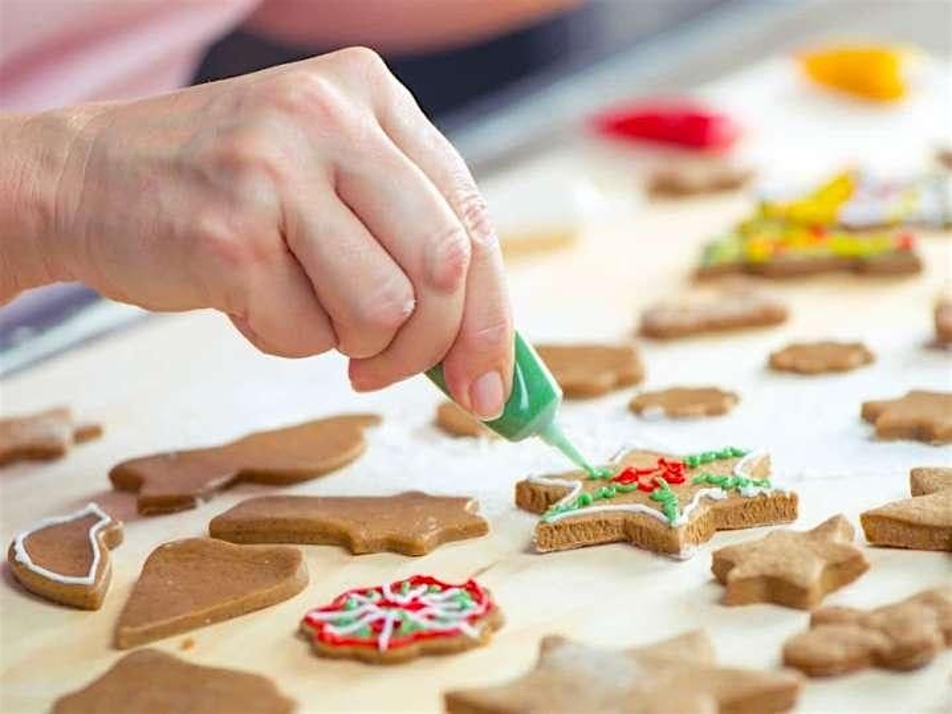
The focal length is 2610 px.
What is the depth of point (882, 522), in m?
0.688
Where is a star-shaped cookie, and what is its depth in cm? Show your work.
Position in the image: (656, 500)
Edge pixels: (521, 508), (794, 494)
Span in pixels = √((794 - 521)² + (508 - 494)²) = 273 px
Real span ≈ 7.4 cm
Distance from the camera = focal length × real span / span in pixels = 2610 × 7.4 / 273 = 70.7 cm
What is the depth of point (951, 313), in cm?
83.3
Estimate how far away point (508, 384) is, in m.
0.704
